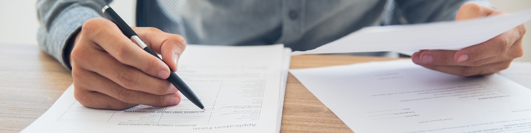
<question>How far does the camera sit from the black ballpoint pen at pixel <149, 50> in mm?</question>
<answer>Around 340 millimeters</answer>
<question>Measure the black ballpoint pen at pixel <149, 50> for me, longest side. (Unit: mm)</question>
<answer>Around 133 millimeters</answer>
